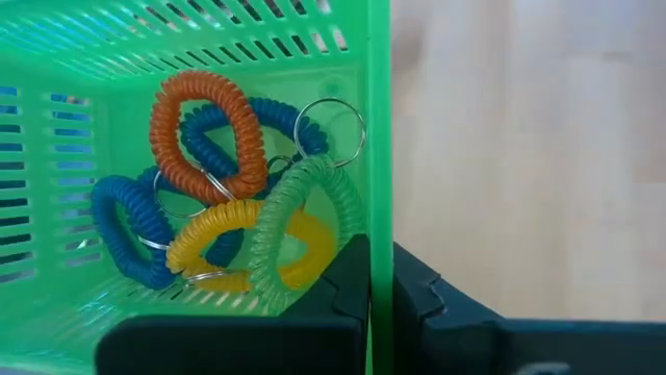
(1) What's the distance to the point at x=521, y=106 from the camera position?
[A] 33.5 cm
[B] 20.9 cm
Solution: A
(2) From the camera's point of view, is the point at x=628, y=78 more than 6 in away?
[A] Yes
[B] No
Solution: A
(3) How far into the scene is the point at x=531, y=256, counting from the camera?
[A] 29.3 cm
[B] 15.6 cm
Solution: A
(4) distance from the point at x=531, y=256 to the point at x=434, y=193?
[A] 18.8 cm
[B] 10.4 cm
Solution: B
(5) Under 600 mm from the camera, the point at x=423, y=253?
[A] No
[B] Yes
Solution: B
